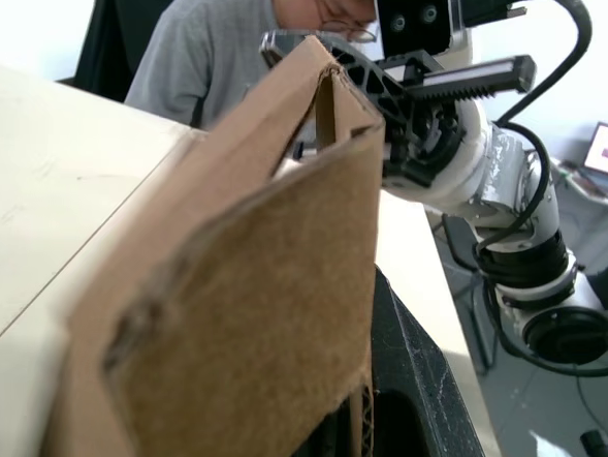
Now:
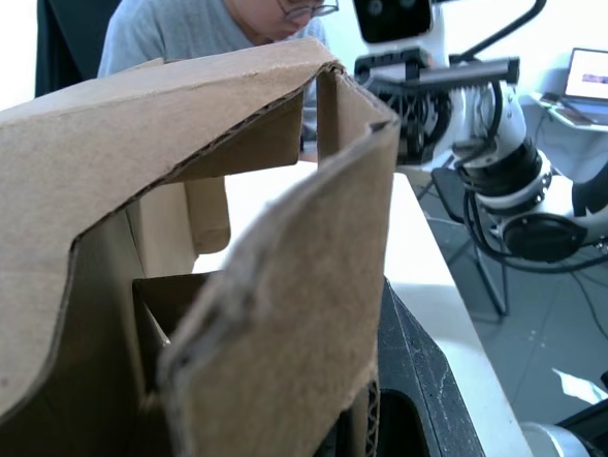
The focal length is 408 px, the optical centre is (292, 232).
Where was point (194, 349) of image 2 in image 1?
on the gripper
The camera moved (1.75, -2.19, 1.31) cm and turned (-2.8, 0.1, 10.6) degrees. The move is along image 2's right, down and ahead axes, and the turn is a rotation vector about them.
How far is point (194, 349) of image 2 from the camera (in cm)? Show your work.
In image 1: it moves with the camera, so can't triangulate
Estimated depth ≈ 7.1 cm
